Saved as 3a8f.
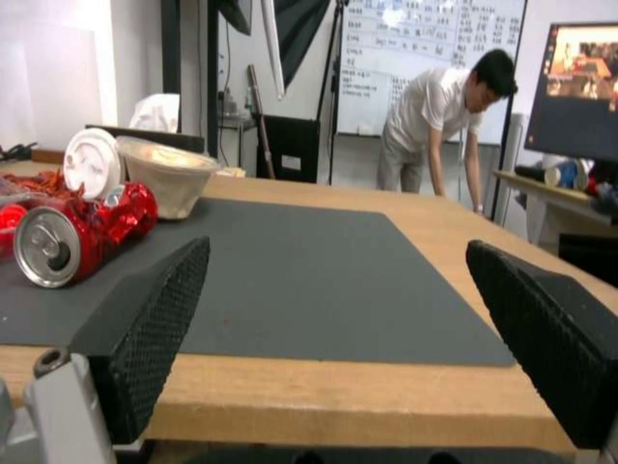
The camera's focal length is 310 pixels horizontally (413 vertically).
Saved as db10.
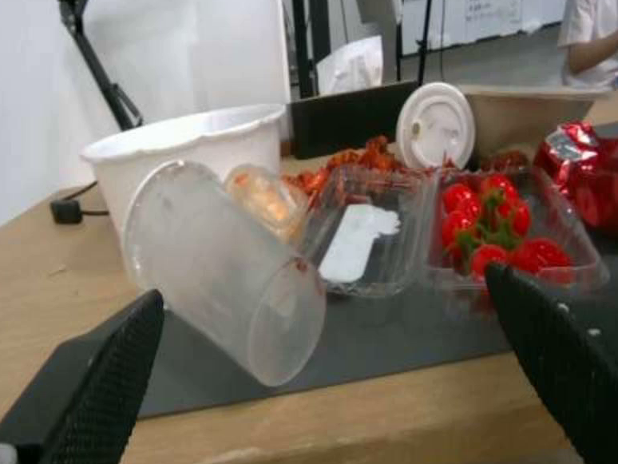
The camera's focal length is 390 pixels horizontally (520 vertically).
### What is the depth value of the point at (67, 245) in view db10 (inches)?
I'd say 18.9 inches.

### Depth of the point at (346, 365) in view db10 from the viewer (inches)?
Estimated at 9.0 inches.

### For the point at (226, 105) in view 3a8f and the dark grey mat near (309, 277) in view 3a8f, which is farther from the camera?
The point at (226, 105) in view 3a8f is the farther one.

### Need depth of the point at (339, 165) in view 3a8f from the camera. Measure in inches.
The camera is 114.6 inches from the point at (339, 165) in view 3a8f.

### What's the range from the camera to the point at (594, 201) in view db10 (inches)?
Looks like 12.3 inches.

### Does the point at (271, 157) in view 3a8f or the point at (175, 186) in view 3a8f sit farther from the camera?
Probably the point at (271, 157) in view 3a8f.

